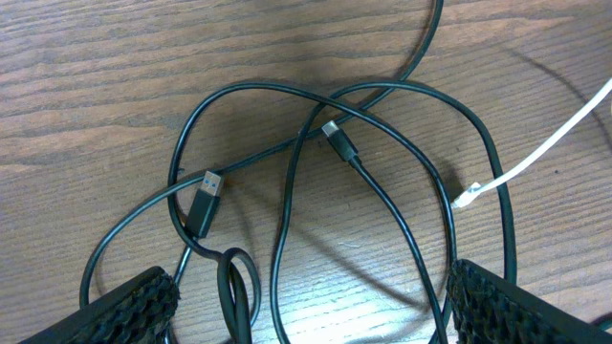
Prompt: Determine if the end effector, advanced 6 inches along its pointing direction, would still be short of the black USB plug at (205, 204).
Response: no

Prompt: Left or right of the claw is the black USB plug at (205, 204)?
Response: left

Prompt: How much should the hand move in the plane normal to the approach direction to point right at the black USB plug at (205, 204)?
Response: left 2.4 inches and down 1.0 inches

